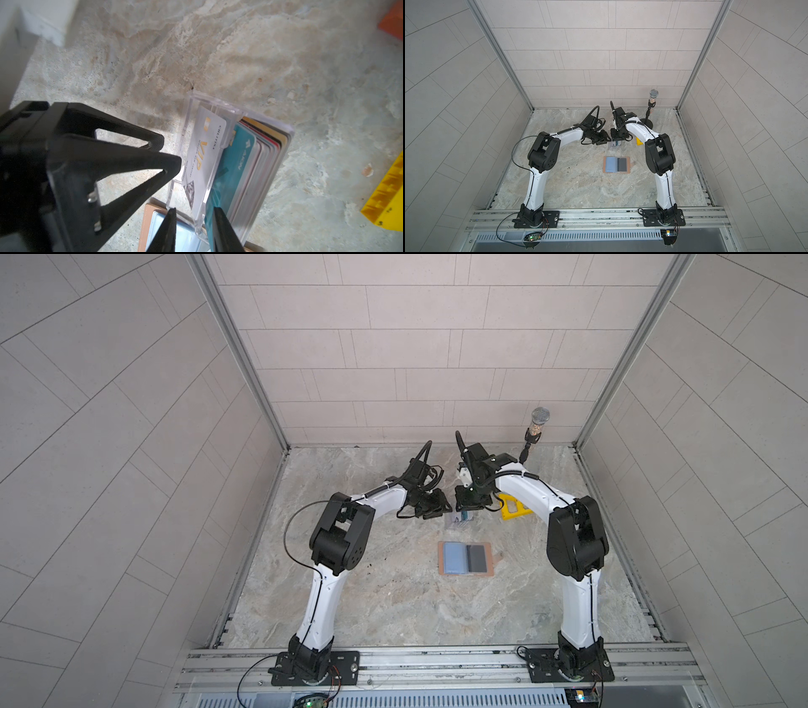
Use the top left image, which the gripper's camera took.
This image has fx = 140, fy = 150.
Relative to where the gripper currently aims, the credit cards near (235, 166) lie 3 cm right and 3 cm up.
Ignoring sideways offset, the credit cards near (235, 166) are ahead of the fingertips along the gripper's axis by 1 cm.
